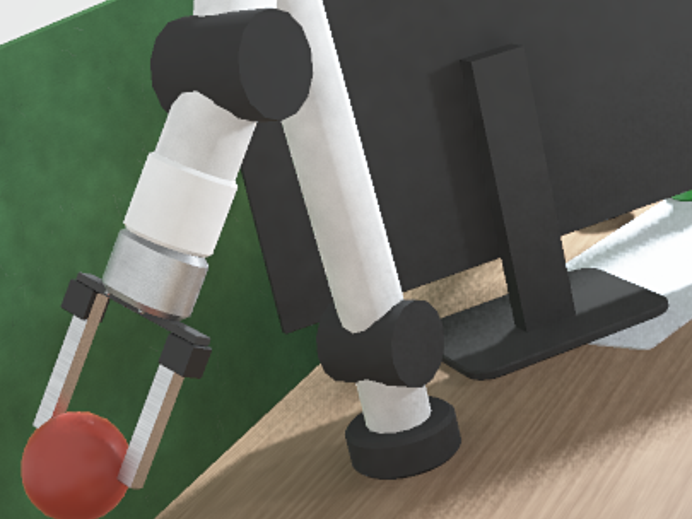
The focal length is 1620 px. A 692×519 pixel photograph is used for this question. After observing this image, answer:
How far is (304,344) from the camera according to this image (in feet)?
6.411

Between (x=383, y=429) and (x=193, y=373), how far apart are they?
1.073 ft

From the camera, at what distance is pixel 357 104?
58.08 inches

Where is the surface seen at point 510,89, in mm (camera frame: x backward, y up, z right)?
(-1499, 157, 152)

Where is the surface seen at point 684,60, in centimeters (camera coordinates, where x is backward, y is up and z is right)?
(-159.3, 19.6, 33.4)

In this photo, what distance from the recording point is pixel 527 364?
150.3cm

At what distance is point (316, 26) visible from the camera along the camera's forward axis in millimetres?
1244

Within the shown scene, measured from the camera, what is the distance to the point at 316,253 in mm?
1490

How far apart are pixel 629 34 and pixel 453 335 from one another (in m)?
0.339

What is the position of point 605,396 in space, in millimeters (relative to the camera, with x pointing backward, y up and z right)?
(-1408, -120, 226)

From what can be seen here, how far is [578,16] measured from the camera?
5.051 feet

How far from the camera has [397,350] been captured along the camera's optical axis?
1310mm

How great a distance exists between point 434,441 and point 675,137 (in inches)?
18.01

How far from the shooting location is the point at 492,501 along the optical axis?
1273 millimetres

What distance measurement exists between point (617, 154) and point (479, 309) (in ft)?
0.694

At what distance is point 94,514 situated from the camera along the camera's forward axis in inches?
42.82
